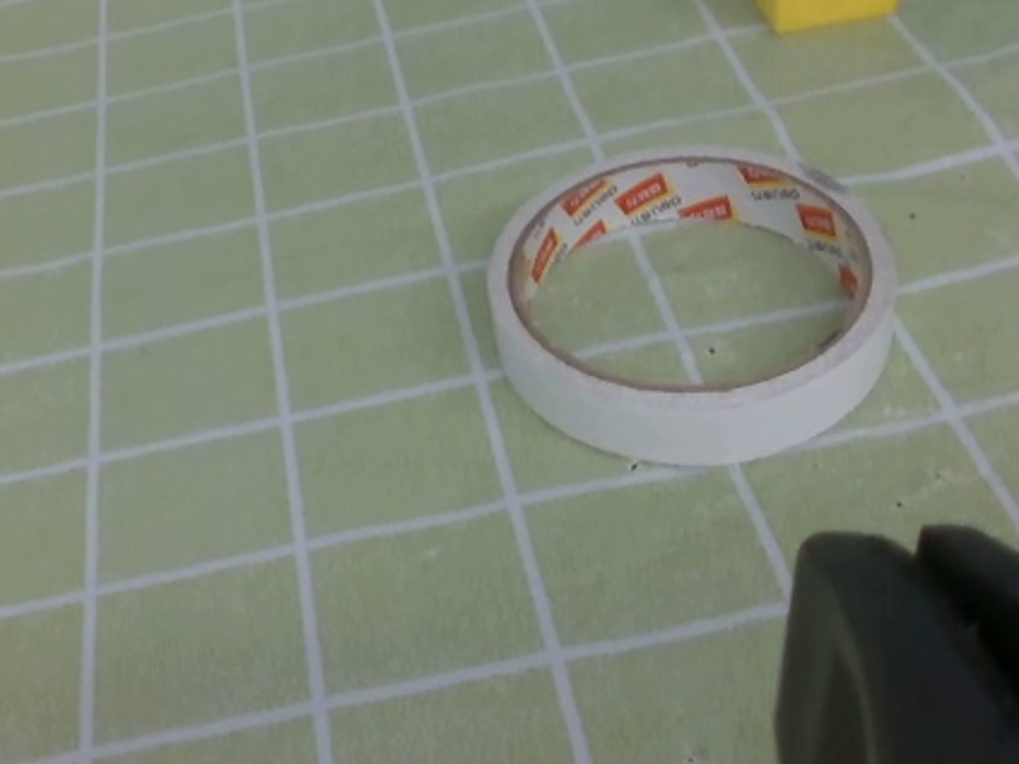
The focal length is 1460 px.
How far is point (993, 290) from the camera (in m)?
0.362
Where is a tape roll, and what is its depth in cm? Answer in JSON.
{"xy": [709, 184], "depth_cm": 39.3}
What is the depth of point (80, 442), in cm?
37.9
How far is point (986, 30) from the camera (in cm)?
44.5
